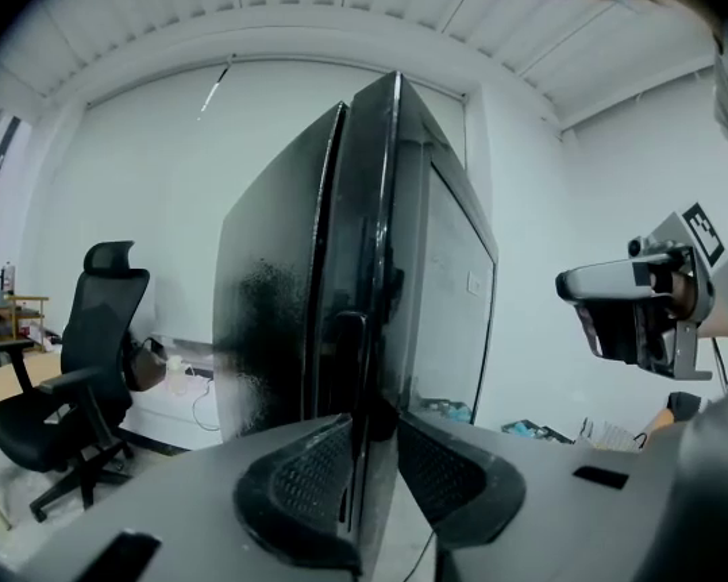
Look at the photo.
(1) Give me the depth of pixel (534, 313). (in cm)
Solution: The depth is 98.9 centimeters.
(2) What's the depth of pixel (480, 145) in this frame (cm)?
Solution: 106.8 centimeters.
(3) Depth-wise, how much farther is pixel (223, 157) than pixel (309, 365) (cm)?
Solution: Around 81.9 centimeters deeper.
(4) What is the depth value of pixel (516, 218) (cm)?
Solution: Maybe 100.8 centimeters.
(5) how far is pixel (516, 218) from pixel (303, 173) in real life
(in cm)
Solution: Estimated: 133.7 centimeters.
(6) what is distance of pixel (195, 207) to the camera
(in cm)
Solution: Around 90.2 centimeters.
(7) How far is it from pixel (534, 313) over to pixel (223, 157) (cm)?
Solution: It comes to 200.5 centimeters.
